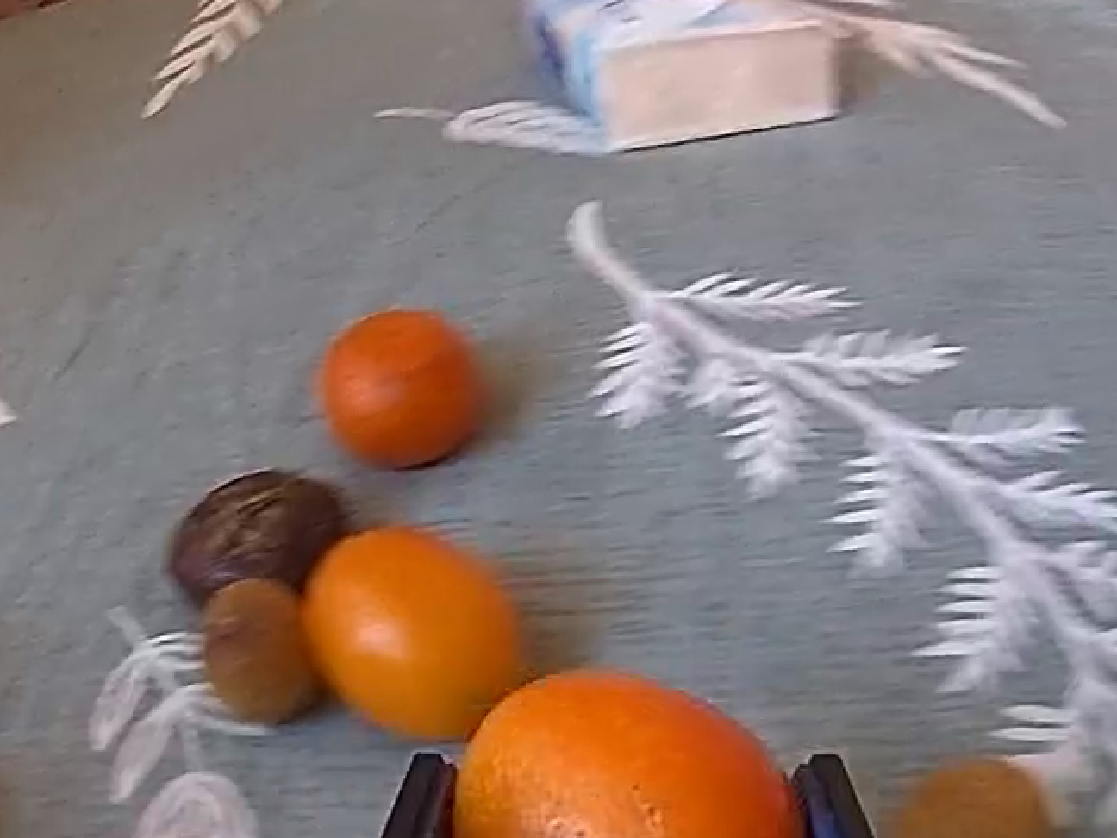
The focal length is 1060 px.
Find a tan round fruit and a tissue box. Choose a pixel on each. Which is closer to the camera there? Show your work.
Tan round fruit: pixel (261, 671), depth ≈ 19.6 cm
Tissue box: pixel (652, 71), depth ≈ 35.2 cm
Comparison: 19.6 < 35.2
Answer: tan round fruit
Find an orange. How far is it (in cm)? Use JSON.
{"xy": [624, 819], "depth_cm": 10.1}
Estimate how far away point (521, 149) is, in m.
0.373
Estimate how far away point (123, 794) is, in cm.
19.4
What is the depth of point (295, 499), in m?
0.225
